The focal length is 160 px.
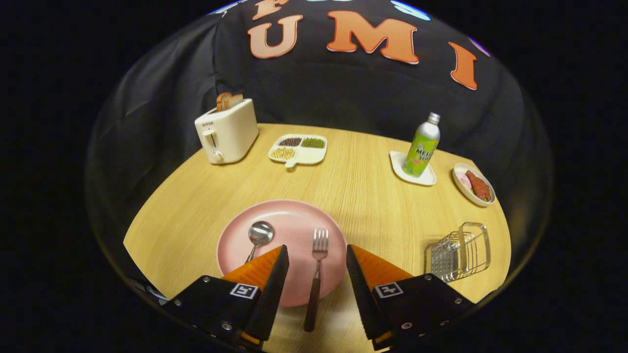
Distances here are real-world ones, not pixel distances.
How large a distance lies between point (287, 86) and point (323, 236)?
2.358 feet

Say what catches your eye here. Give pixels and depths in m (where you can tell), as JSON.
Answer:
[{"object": "wire cutlery holder", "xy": [458, 253]}, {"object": "fork", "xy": [318, 252], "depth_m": 0.237}, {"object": "steel spoon", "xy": [259, 235], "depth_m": 0.250}, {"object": "green bottle", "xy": [421, 147], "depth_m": 0.329}, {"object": "cream toaster", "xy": [226, 131], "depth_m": 0.353}, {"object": "pink plate", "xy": [284, 218], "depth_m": 0.288}]

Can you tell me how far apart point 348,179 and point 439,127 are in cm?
54.5

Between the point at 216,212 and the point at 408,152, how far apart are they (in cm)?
51.0

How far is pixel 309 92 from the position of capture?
60.5 centimetres

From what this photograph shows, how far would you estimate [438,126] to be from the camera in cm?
51.4

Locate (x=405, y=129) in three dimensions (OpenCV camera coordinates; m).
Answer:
(0.387, -0.269, 0.593)

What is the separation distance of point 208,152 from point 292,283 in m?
0.436

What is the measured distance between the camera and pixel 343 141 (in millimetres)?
561

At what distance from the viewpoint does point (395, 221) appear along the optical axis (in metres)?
0.294

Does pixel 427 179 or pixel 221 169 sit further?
pixel 221 169

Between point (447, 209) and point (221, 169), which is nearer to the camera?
point (447, 209)

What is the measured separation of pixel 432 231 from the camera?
260 millimetres

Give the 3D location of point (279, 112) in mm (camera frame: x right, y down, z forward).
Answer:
(-196, -418, 735)

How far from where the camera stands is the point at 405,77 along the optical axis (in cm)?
41.1

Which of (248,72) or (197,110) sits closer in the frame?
(248,72)

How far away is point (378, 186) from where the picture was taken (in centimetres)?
37.5

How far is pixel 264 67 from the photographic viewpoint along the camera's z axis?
0.533 m
